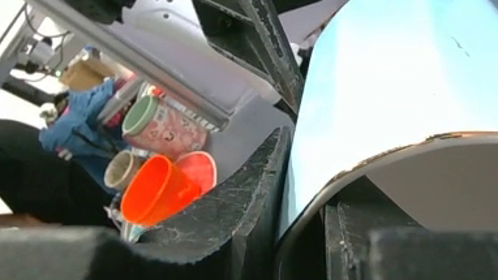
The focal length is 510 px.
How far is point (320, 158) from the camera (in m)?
0.10
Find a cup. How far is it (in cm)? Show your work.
Position in the image: (155, 128)
Opposite edges: (129, 110), (188, 151)
Apparent size = √((188 − 129)² + (151 − 110)²) = 72 px
Actual size ≈ 12.6 cm
Depth = focal length × actual size ÷ apparent size = 510 × 12.6 ÷ 72 = 89.2 cm
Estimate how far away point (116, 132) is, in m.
1.39
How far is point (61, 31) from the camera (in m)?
0.96
